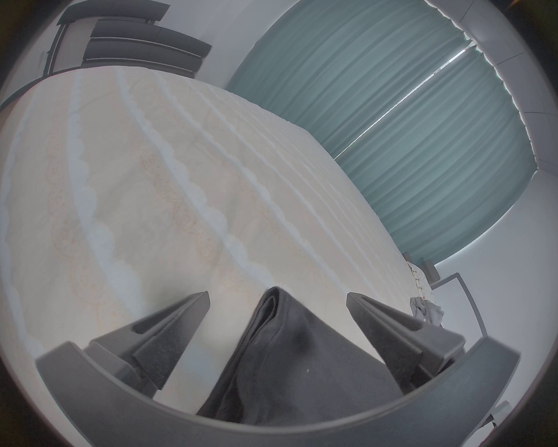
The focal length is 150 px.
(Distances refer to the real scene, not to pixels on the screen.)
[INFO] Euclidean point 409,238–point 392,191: 597 mm.
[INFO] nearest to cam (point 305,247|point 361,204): Point 305,247.
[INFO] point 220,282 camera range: 95 mm.
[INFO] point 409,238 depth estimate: 1328 mm.
